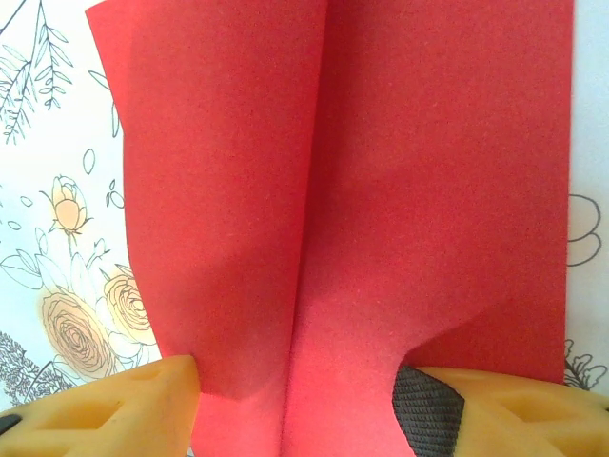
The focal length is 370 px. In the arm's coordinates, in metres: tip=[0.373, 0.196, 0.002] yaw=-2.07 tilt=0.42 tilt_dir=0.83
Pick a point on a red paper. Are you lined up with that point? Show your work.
Red paper: pixel (434, 243)
Going straight down, the gripper lands at: (312, 369)
Offset right in the picture ~ 0.026 m
Offset up in the picture ~ 0.040 m
Picture right, in the arm's axes = (cos(yaw), sin(yaw)) = (cos(-2.07), sin(-2.07)) = (-0.479, -0.878)
Picture up, in the arm's axes = (-sin(yaw), cos(yaw)) = (0.878, -0.479)
Move = offset right * picture right + offset up * picture up = 0.026 * (-0.479, -0.878) + 0.040 * (0.878, -0.479) = (0.023, -0.042) m
Target = tip + move = (0.373, 0.196) + (0.023, -0.042) = (0.396, 0.154) m
Distance to move = sqrt(0.023**2 + (-0.042)**2) = 0.048 m
Lined up (within 0.02 m)? 0.048 >= 0.02, so no
